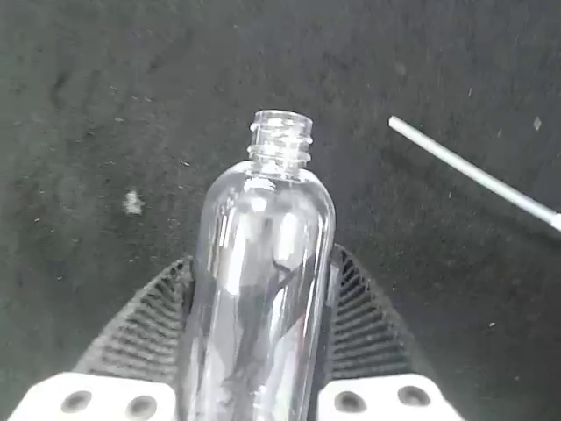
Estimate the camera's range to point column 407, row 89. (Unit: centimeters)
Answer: The depth is 18.3 centimetres.
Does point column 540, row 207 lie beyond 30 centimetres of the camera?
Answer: no
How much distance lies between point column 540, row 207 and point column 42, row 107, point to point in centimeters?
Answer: I get 25.1 centimetres.
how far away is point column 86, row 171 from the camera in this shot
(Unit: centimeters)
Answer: Point column 86, row 171 sits about 21.2 centimetres away.
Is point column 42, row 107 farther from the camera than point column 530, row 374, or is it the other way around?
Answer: The more distant is point column 42, row 107.
